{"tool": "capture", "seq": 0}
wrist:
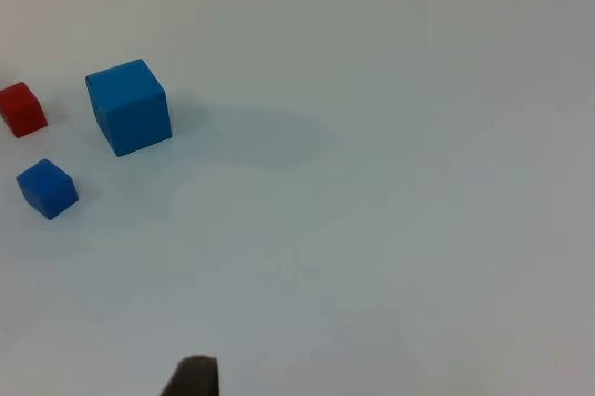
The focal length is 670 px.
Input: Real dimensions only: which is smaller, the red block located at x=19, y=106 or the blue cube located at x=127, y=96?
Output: The red block.
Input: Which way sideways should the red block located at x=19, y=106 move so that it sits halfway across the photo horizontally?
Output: Right.
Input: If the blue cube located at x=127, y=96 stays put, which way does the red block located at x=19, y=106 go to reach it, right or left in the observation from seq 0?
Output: Right.
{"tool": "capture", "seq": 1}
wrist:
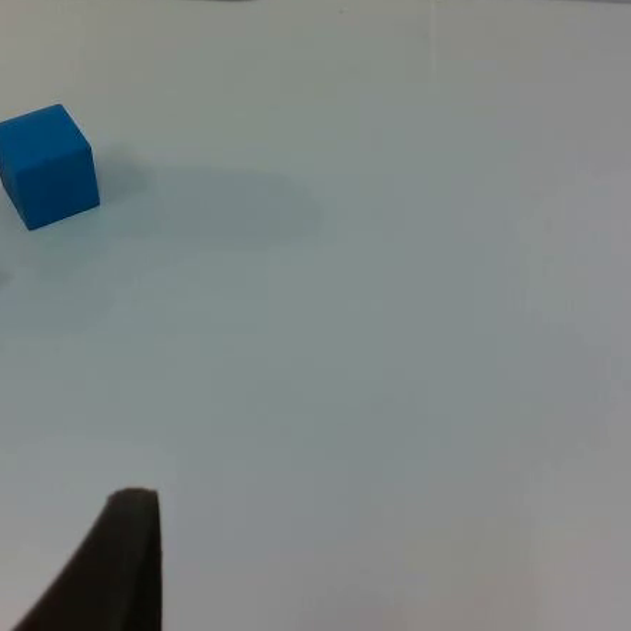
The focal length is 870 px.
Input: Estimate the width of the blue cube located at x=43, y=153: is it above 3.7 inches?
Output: No.
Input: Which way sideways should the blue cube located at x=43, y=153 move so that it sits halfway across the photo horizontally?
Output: Right.
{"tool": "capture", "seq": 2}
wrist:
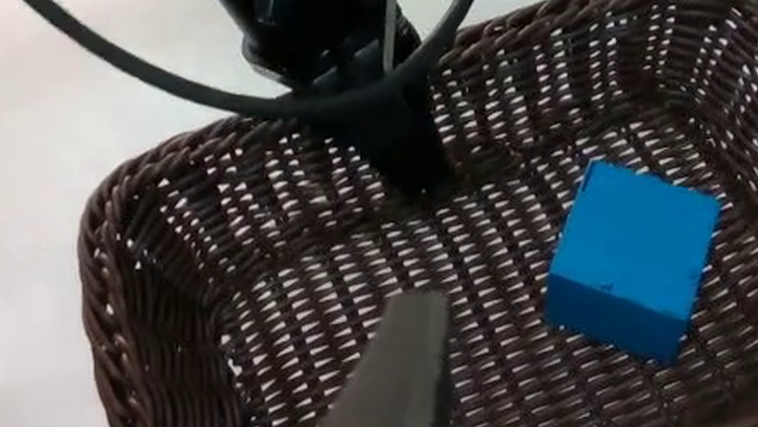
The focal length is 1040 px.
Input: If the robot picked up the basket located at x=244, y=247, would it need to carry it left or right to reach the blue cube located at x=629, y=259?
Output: Right.
